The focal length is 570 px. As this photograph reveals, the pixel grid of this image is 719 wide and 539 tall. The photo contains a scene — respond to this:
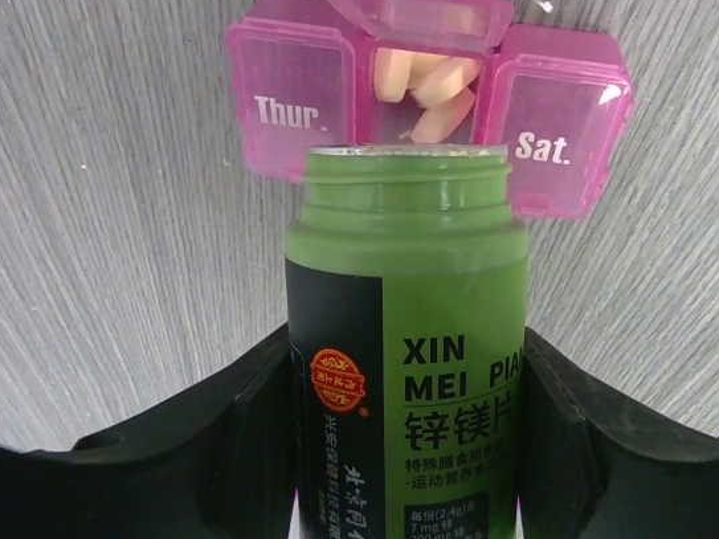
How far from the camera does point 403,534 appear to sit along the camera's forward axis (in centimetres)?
10.3

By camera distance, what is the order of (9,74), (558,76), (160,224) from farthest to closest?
(160,224)
(9,74)
(558,76)

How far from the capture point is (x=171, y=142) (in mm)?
173

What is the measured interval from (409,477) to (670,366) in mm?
145

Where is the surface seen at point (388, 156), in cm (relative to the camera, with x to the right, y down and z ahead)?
(0.5, -1.8, 9.2)

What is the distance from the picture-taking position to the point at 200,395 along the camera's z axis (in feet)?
0.30

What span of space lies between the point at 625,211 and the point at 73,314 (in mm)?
222

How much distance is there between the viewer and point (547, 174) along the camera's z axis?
12.4cm

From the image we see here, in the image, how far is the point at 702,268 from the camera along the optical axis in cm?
16.4

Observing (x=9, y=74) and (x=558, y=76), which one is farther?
(x=9, y=74)

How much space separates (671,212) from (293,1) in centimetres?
11.4

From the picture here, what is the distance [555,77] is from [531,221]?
6.3cm

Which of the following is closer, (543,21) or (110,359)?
(543,21)

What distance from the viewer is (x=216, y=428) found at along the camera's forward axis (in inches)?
1.42

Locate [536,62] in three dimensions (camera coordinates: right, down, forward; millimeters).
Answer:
(35, -41, 109)

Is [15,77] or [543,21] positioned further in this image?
[15,77]

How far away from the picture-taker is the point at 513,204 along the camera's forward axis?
13.1cm

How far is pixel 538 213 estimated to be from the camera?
0.13 metres

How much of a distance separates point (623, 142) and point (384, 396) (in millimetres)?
94

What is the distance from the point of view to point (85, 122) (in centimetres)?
17.5

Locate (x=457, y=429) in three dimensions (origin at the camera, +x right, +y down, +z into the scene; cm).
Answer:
(1.3, 2.1, 7.6)

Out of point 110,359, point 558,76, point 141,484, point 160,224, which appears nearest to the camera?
point 141,484

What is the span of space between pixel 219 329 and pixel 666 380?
17.7cm
